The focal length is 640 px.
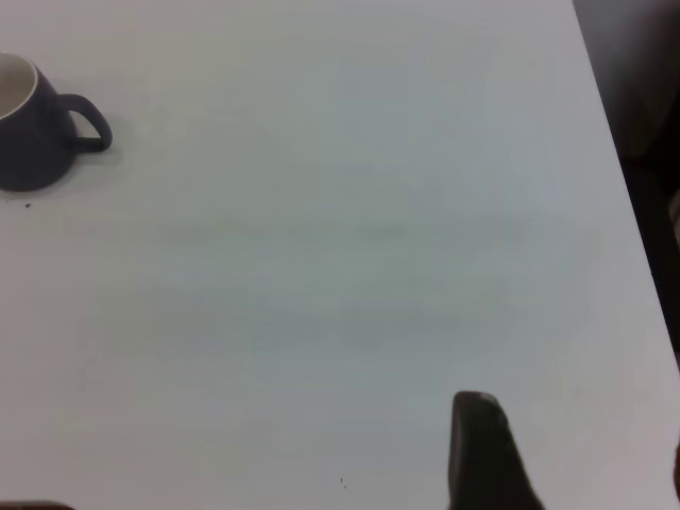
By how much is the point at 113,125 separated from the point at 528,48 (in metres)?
0.40

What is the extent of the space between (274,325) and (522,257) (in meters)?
0.21

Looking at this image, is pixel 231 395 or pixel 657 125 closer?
pixel 231 395

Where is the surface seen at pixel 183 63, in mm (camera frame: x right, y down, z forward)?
(-145, -190, 626)

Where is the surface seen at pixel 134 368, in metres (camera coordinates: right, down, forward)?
(-0.148, 0.080, 0.482)

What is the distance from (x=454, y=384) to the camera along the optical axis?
47.7 centimetres

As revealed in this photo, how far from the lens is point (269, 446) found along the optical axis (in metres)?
0.46

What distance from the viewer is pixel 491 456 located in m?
0.10

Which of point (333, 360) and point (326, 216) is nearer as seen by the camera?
point (333, 360)

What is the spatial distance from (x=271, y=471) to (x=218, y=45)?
41.0cm

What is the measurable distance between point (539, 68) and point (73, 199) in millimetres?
444

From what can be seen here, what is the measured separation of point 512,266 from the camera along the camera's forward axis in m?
0.52

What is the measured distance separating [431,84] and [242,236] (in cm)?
23.8

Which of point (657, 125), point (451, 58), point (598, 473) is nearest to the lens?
point (598, 473)

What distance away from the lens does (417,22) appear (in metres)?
0.65

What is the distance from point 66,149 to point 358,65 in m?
0.28

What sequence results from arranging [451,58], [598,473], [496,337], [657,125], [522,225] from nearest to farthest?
1. [598,473]
2. [496,337]
3. [522,225]
4. [451,58]
5. [657,125]

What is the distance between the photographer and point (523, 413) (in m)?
0.47

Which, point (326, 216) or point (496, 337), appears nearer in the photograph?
point (496, 337)

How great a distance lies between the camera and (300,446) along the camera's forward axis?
0.46m

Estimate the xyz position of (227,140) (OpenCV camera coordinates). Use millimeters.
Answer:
(-96, -108, 583)

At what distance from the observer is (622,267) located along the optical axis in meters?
0.52

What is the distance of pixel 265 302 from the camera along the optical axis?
0.51 meters
